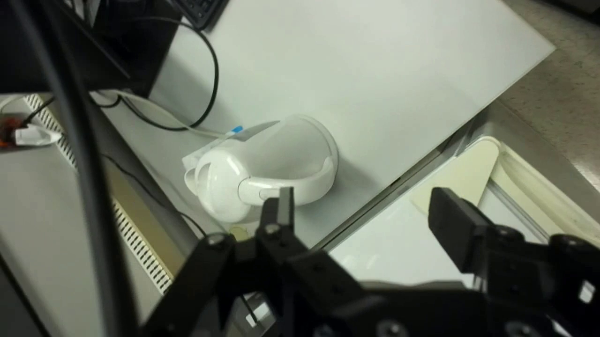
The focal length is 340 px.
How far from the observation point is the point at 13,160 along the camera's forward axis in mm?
894

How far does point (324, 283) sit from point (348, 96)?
560 mm

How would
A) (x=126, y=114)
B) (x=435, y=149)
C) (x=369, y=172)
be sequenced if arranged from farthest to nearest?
(x=126, y=114) → (x=369, y=172) → (x=435, y=149)

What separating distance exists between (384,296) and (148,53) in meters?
0.892

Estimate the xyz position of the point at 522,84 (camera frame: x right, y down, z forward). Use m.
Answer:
(0.720, -0.280, 1.118)

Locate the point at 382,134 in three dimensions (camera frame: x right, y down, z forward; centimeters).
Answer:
(14.3, -6.2, 60.2)

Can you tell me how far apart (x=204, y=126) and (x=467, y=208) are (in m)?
0.752

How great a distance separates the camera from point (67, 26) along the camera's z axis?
0.724 m

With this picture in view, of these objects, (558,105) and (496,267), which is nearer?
(496,267)

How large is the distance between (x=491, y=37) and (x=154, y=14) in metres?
0.691

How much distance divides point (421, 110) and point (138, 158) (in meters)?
0.819

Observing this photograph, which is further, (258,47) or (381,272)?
(258,47)

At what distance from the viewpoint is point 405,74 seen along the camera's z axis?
0.558 meters

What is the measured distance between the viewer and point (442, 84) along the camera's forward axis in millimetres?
534

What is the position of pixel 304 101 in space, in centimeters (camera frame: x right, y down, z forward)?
(0.8, -13.3, 66.8)

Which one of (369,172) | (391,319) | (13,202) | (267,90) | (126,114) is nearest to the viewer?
(391,319)

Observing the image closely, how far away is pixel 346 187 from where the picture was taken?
656 millimetres

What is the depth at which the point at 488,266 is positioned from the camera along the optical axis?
0.100 m

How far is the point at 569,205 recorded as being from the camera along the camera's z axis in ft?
1.243

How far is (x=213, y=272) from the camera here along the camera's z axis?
0.097 meters

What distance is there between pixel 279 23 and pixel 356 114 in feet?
0.756

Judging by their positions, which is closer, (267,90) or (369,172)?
(369,172)

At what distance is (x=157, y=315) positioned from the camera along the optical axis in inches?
3.22
